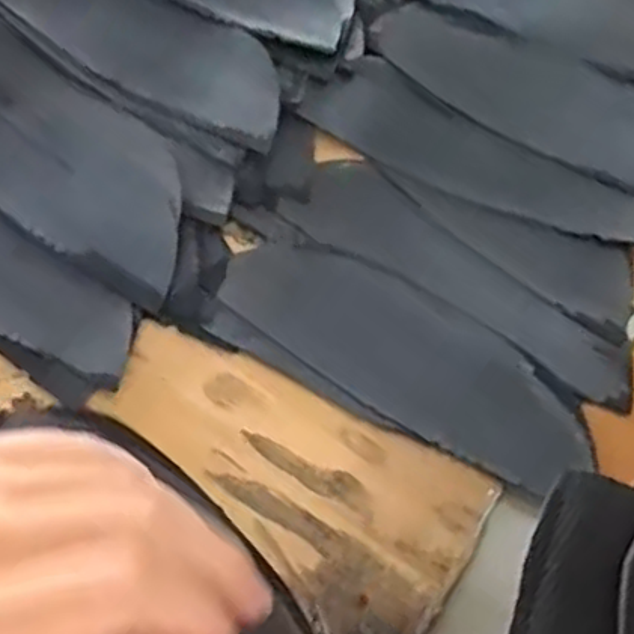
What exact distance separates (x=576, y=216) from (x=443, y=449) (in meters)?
0.102

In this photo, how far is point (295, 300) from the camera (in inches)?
12.44

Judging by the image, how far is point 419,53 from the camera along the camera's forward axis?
1.197 ft

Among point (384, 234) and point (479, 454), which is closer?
point (479, 454)

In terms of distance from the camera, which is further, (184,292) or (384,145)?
(384,145)

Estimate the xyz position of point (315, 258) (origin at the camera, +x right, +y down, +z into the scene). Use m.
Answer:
(-0.001, -0.020, 0.326)

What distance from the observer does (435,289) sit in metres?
0.323

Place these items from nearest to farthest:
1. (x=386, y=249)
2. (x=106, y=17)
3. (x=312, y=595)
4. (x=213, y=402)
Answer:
(x=312, y=595), (x=213, y=402), (x=386, y=249), (x=106, y=17)

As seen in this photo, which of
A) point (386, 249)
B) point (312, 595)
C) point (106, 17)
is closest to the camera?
point (312, 595)

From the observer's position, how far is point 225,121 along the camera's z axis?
341 mm

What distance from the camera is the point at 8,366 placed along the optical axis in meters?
0.298

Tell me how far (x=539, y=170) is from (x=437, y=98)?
0.048 m

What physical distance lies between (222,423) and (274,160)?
0.335ft

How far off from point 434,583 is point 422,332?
0.281ft

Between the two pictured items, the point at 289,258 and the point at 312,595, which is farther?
the point at 289,258

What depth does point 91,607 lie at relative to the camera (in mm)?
194

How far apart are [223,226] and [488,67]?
0.124m

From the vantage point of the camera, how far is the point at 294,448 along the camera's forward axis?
289mm

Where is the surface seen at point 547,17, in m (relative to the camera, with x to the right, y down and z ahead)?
(0.090, -0.116, 0.375)

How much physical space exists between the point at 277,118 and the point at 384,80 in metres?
0.045

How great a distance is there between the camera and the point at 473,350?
31.0 cm

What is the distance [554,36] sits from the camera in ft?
1.225

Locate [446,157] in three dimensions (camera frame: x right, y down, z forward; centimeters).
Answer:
(4.7, -5.8, 34.6)
